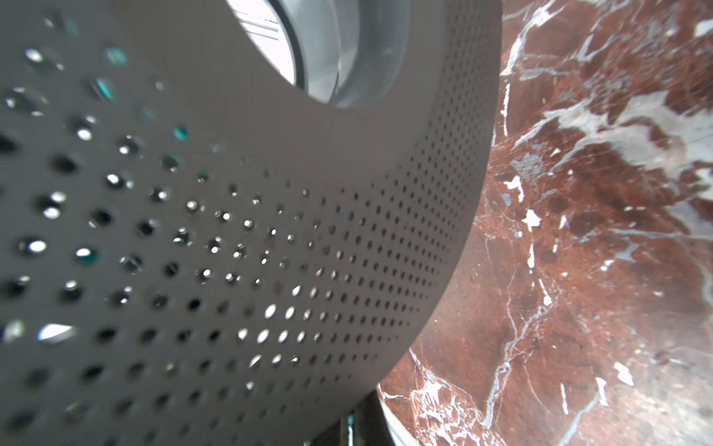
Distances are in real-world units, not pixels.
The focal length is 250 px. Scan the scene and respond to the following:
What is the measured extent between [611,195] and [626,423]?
104 mm

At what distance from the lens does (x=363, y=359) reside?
0.07m

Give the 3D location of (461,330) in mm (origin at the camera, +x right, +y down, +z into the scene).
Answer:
(95, 83, 209)

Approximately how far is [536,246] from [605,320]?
0.148 feet

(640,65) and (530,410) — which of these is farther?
(530,410)

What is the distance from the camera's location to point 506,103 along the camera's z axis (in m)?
0.17

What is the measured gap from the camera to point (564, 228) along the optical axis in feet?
0.47

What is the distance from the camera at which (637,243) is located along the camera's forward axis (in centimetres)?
11.7

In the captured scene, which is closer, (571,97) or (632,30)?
(632,30)

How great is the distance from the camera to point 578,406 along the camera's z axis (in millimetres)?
139

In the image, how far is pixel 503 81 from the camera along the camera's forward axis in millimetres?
170

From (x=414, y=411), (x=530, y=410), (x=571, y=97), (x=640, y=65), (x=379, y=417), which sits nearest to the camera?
(x=379, y=417)

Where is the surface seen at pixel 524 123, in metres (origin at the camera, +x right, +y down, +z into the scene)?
(0.113, -0.060, 0.160)

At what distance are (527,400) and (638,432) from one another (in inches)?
2.02

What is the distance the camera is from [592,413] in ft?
0.44

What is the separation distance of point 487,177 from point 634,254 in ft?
0.28

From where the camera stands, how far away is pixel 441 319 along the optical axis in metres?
0.23

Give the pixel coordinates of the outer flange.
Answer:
(231, 231)
